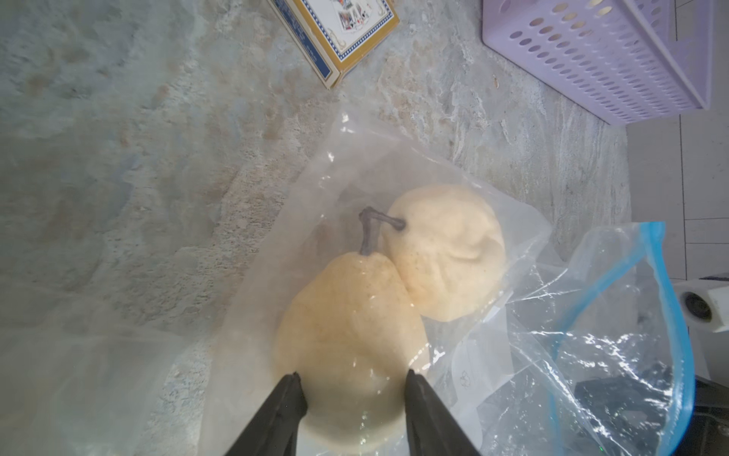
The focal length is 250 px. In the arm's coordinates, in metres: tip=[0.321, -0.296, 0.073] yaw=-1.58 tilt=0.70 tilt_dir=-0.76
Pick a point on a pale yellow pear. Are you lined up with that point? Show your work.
Pale yellow pear: pixel (346, 335)
Where the gripper would land if lowered vertically: (354, 382)
Error right in the picture ≈ -0.006 m
Error up in the picture ≈ 0.019 m
Picture right, in the arm's axes = (cos(yaw), sin(yaw)) = (cos(-1.58), sin(-1.58)) = (-0.009, -1.000)
Picture up, in the arm's axes = (-sin(yaw), cos(yaw)) = (1.000, -0.009)
Move = error right × picture right + error up × picture up = -0.006 × (-0.009, -1.000) + 0.019 × (1.000, -0.009) = (0.019, 0.006) m
New position = tip + move = (0.321, -0.296) + (0.019, 0.006) = (0.340, -0.290) m
Length of the move = √(0.019² + 0.006²) = 0.01992 m
Lined up (within 0.02 m)? 0.01992 < 0.02, so yes
